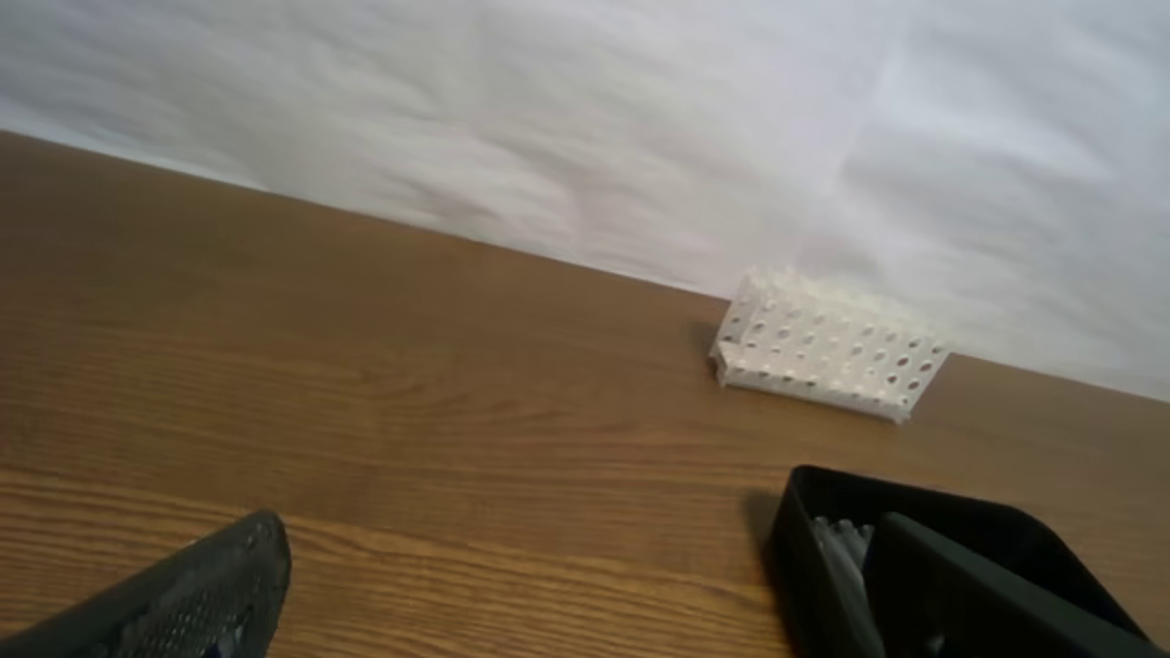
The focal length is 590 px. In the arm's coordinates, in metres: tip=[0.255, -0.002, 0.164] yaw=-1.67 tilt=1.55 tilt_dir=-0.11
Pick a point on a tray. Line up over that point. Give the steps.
Tray: pixel (797, 558)
Going straight down, the gripper lands: below the image
Gap right in the image ≈ 0.156 m
Gap up in the image ≈ 0.165 m
Image right, in the arm's axes = (cos(yaw), sin(yaw)) = (cos(-1.67), sin(-1.67)) = (-0.099, -0.995)
Image up, in the arm's axes = (-sin(yaw), cos(yaw)) = (0.995, -0.099)
Move = gap right × image right + gap up × image up = 0.156 × (-0.099, -0.995) + 0.165 × (0.995, -0.099) = (0.149, -0.172) m
Target = tip + move = (0.255, -0.002) + (0.149, -0.172) = (0.404, -0.174) m
Length of the move = √(0.149² + (-0.172)²) = 0.228 m
Lined up already (within 0.02 m)? 0.228 ≥ 0.02, so no
